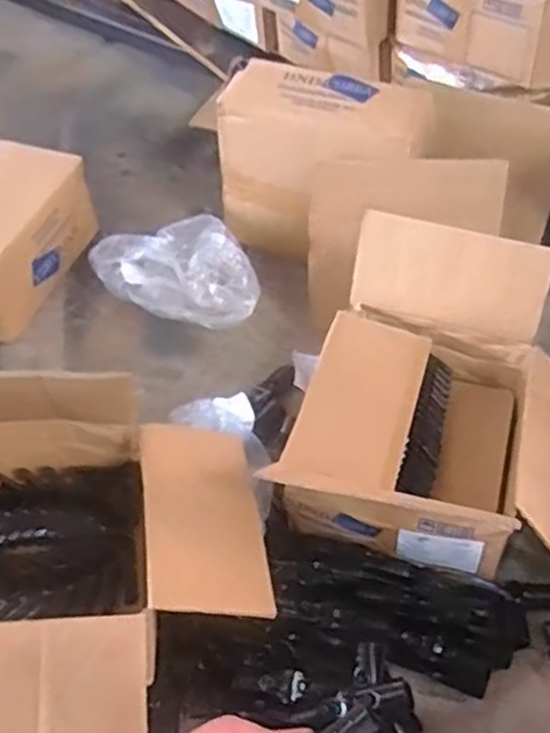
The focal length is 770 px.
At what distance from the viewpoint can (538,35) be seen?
1.25 m

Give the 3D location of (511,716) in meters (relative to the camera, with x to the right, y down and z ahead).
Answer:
(0.267, 0.396, 0.818)

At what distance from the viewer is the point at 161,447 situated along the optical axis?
0.90m

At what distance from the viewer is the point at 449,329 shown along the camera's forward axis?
3.560 feet

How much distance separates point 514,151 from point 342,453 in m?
0.70

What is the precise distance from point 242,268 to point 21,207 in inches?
13.97

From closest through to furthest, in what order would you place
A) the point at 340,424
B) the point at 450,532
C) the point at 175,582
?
the point at 175,582 < the point at 450,532 < the point at 340,424

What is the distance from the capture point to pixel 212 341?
123.6 centimetres

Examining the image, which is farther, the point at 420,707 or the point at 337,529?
the point at 337,529

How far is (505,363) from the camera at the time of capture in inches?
43.00

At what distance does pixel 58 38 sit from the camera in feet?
6.54

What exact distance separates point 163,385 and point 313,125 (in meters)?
0.45

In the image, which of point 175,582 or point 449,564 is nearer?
point 175,582

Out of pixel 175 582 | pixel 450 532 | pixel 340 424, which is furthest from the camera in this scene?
pixel 340 424

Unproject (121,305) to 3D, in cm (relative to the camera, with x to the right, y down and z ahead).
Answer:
(-24.7, -9.3, 128.9)

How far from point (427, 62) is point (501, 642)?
1.02 metres

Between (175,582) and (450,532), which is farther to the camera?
(450,532)

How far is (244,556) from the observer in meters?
0.81

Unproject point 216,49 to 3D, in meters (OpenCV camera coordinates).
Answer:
(-0.122, -0.681, 1.790)

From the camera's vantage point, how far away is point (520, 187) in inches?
53.08

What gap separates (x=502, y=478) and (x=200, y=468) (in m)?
0.40

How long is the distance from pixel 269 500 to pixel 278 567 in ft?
0.33

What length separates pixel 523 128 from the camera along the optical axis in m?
1.32
